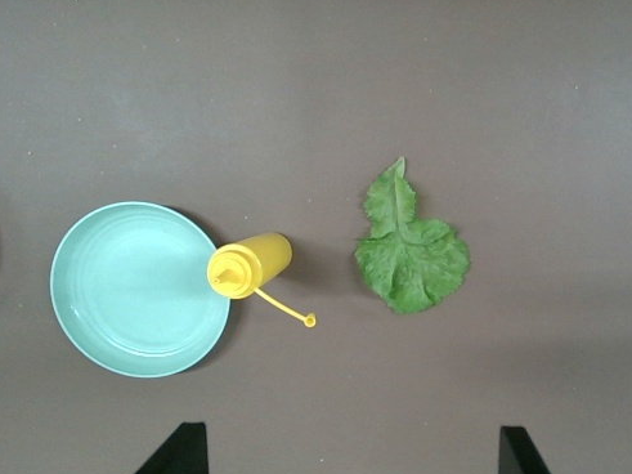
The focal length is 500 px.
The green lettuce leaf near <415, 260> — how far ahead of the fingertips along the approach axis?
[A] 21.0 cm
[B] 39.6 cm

[B] 39.6 cm

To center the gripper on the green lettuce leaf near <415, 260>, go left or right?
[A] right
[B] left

[A] right

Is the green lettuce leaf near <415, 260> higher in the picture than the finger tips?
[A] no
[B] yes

[B] yes

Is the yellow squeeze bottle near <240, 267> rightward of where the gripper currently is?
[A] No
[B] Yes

[A] No

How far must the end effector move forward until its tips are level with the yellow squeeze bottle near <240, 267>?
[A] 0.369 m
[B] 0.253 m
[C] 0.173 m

[B] 0.253 m

